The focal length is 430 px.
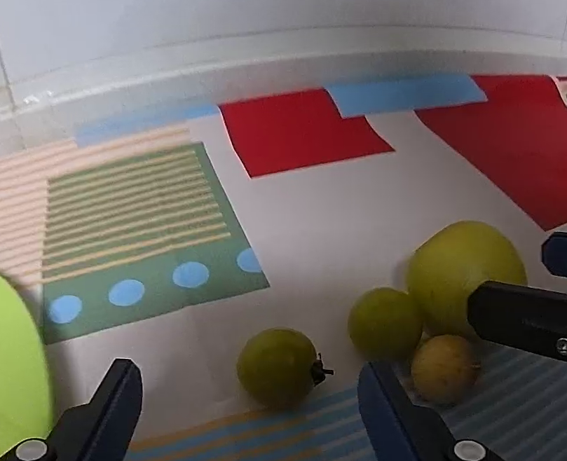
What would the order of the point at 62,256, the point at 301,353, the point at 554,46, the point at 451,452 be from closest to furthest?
the point at 451,452, the point at 301,353, the point at 62,256, the point at 554,46

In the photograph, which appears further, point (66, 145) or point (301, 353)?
point (66, 145)

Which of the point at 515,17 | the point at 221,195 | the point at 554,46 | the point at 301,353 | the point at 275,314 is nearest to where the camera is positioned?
the point at 301,353

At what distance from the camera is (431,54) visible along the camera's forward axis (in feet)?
1.162

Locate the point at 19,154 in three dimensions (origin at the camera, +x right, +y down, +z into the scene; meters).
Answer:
(-0.189, -0.058, 0.265)

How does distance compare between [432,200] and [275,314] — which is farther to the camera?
[432,200]

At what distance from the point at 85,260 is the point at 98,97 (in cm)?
13.7

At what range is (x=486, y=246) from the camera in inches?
5.99

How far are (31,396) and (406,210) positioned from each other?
0.209m

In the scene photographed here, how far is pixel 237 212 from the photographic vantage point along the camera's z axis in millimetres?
235

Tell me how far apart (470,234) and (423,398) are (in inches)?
2.56

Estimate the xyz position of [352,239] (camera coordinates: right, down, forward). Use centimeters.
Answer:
(3.6, 0.5, 22.0)

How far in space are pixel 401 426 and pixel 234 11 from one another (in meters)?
0.297

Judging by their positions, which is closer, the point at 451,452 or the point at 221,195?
the point at 451,452

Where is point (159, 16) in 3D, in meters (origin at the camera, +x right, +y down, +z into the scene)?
(-0.085, -0.154, 0.271)

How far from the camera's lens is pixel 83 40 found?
0.852ft

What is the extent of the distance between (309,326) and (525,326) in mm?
92

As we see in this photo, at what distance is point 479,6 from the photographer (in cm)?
35.7

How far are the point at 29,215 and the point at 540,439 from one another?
290 mm

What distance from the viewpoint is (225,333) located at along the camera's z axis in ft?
0.570

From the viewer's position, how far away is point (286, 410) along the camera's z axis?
5.81 inches

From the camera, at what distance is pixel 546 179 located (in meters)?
0.272

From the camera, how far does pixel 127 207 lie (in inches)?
9.24
